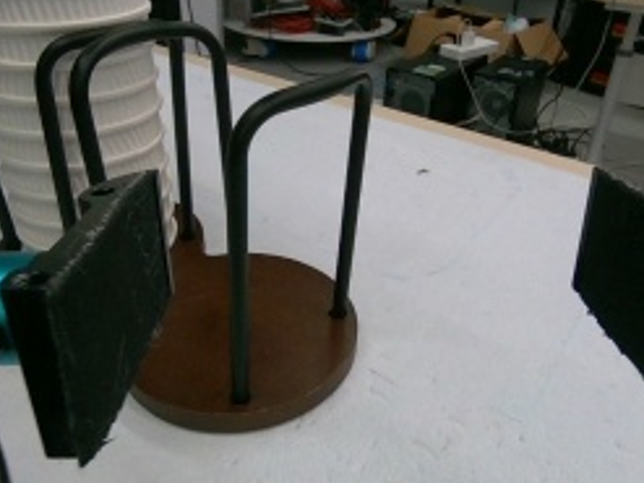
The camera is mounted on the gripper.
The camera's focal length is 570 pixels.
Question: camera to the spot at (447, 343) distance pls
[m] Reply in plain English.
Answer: The camera sees the spot at (447, 343) at a depth of 0.263 metres.

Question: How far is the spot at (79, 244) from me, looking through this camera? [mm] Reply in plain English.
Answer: The estimated depth of the spot at (79, 244) from the camera is 81 millimetres.

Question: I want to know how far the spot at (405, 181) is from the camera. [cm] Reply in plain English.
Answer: From the viewpoint of this photo, the spot at (405, 181) is 40.0 centimetres away.

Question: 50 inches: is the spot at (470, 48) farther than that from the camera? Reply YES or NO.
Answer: YES

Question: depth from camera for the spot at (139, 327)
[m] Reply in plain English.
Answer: The spot at (139, 327) appears at a camera distance of 0.098 metres.

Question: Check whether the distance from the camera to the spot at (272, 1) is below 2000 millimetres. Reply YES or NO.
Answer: NO

